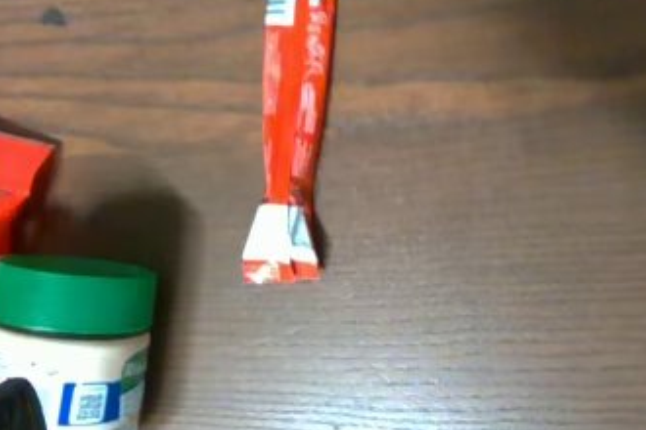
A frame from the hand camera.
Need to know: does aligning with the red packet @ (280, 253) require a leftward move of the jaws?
yes
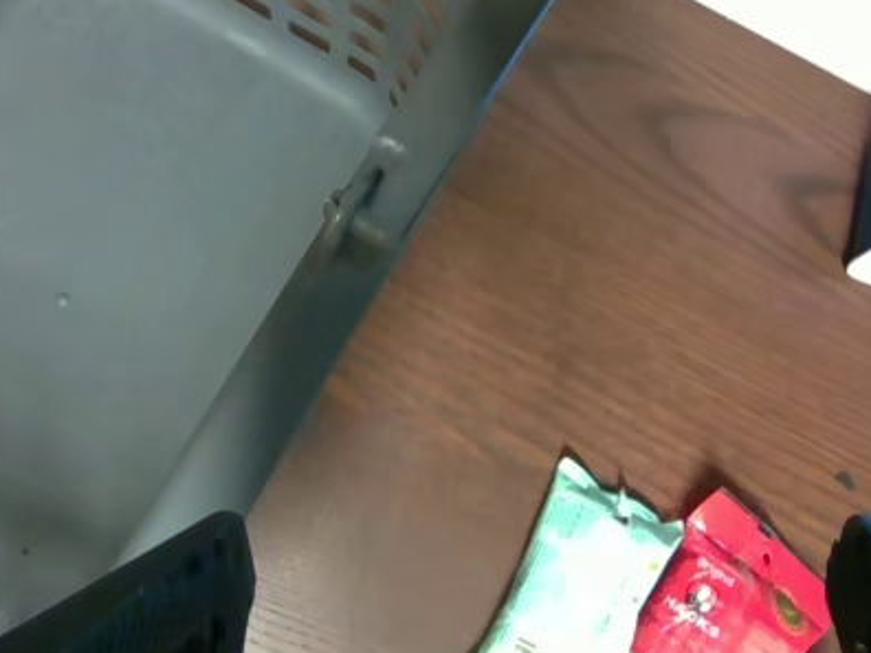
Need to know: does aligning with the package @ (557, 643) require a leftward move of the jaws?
no
